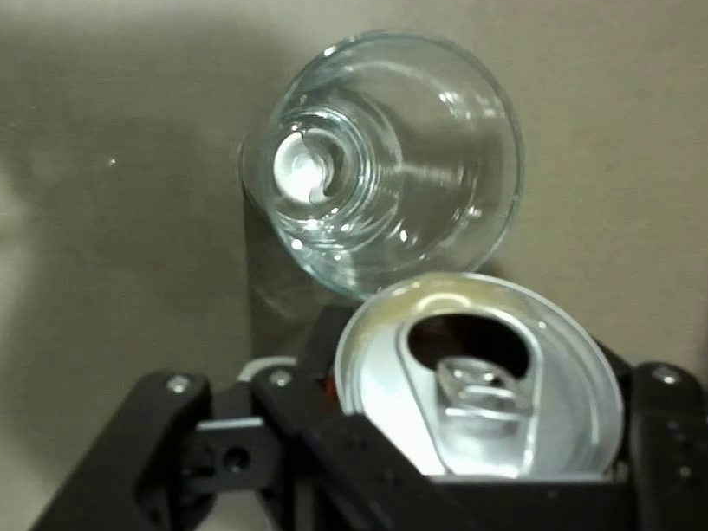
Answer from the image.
closest to lens, the surface at x=483, y=320 or the surface at x=99, y=152: the surface at x=483, y=320
the surface at x=108, y=5 depth (from camera): 0.290 meters
the surface at x=542, y=87 depth (from camera): 0.346 meters
the surface at x=79, y=365 distance to camera: 0.310 meters
depth at the surface at x=269, y=387: 0.118 meters
depth reading for the surface at x=522, y=206: 0.354 meters
